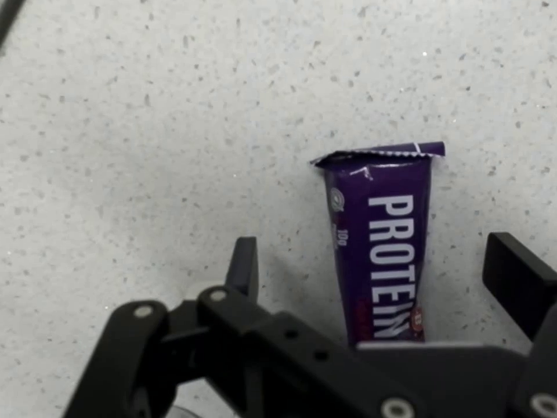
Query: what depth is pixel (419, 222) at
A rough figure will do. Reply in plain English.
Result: From where the picture was taken, pixel (419, 222) is about 161 millimetres away.
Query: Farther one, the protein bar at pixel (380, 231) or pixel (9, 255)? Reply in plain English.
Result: Comparing how far the protein bar at pixel (380, 231) and pixel (9, 255) are from the camera, the farther is pixel (9, 255).
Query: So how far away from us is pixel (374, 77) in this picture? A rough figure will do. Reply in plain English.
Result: The depth of pixel (374, 77) is 162 millimetres.
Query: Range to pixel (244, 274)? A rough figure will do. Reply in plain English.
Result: The range from the camera to pixel (244, 274) is 132 millimetres.
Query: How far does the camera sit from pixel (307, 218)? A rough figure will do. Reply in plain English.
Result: Pixel (307, 218) sits 182 millimetres from the camera.
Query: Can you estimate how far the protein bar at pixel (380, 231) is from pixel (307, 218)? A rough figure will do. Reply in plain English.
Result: Measured in 3D, the distance from pixel (307, 218) to the protein bar at pixel (380, 231) is 35 millimetres.
